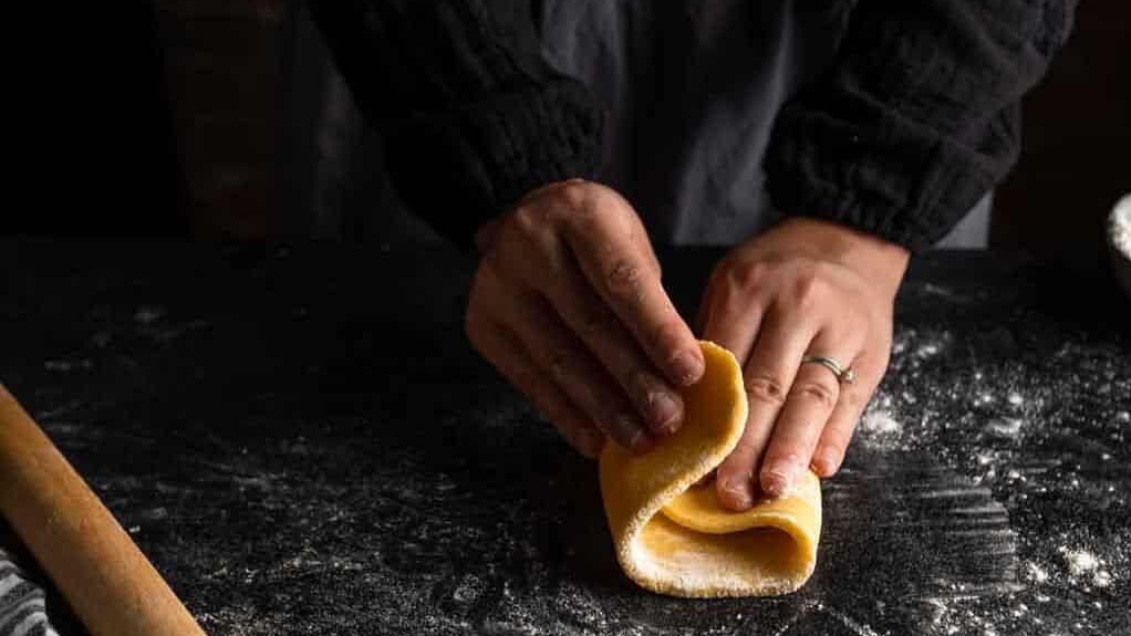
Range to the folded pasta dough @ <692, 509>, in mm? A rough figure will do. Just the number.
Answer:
932
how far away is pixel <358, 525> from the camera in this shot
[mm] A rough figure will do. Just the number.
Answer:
953
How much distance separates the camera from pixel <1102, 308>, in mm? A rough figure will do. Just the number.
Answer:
1149
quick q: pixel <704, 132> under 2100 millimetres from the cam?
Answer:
yes
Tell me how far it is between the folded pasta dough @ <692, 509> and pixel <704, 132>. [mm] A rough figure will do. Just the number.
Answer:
344
